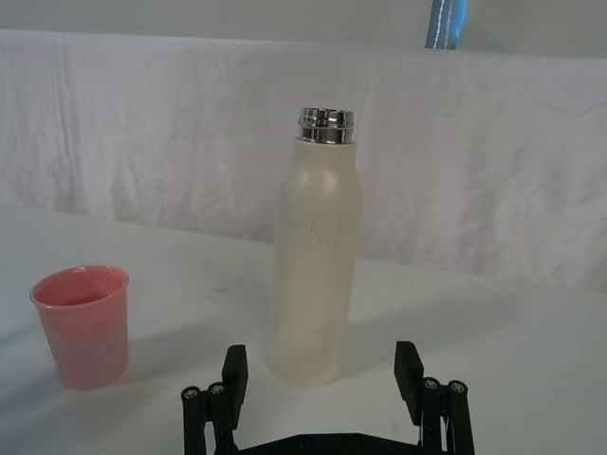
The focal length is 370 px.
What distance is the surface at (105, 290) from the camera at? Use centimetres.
about 32.3 centimetres

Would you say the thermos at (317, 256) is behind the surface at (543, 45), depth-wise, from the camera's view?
no

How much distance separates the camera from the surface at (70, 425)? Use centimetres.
about 27.0 centimetres

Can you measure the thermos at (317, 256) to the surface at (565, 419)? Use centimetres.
about 24.4 centimetres

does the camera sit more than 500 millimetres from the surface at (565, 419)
no

